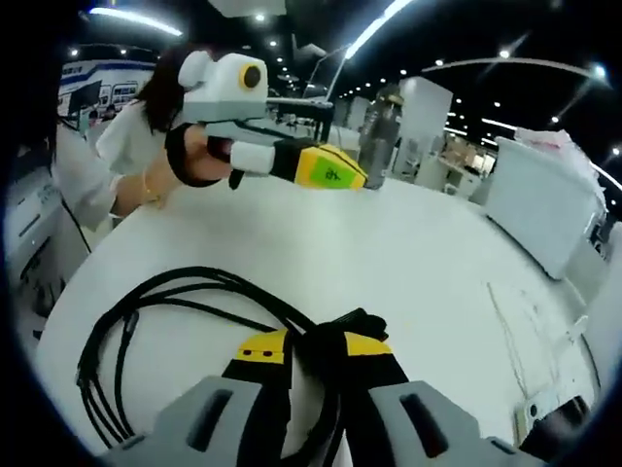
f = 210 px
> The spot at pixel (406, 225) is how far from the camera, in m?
About 0.318 m.
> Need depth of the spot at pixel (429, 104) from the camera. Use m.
About 3.604 m.
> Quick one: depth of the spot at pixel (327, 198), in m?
About 0.344 m.
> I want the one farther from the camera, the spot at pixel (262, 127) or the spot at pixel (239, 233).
The spot at pixel (239, 233).
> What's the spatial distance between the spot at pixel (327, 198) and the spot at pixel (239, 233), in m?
About 0.175 m.
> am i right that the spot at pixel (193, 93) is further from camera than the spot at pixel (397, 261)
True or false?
False.
